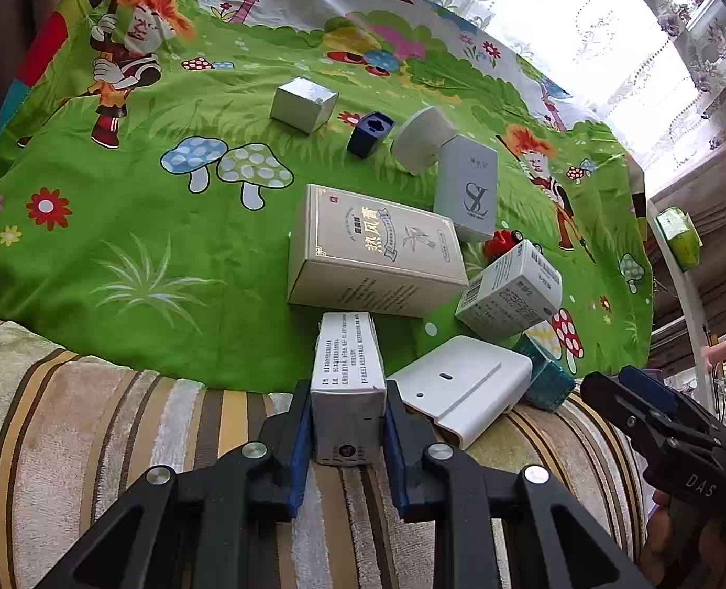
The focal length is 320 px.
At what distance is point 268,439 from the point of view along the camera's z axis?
0.264ft

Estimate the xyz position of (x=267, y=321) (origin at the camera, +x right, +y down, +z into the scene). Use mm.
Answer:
(-53, 15, 176)

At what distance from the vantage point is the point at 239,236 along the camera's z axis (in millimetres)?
191

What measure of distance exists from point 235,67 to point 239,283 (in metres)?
0.287

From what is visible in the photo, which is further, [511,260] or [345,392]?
[511,260]

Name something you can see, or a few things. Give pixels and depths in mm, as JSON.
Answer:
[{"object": "narrow white medicine box", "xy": [348, 362], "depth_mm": 116}]

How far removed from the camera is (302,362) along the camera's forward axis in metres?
0.175

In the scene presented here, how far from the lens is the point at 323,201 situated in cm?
16.4

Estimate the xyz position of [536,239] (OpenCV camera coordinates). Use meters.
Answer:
(0.206, -0.066, 0.341)

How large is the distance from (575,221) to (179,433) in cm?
56.4

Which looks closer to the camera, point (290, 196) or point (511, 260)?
point (511, 260)

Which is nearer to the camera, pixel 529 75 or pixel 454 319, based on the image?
pixel 454 319

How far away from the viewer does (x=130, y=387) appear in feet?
0.320

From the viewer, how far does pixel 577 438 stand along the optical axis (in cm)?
15.6

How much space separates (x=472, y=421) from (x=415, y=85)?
0.465m

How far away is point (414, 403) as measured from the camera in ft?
0.472

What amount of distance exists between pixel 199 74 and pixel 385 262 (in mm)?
287

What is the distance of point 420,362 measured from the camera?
182mm
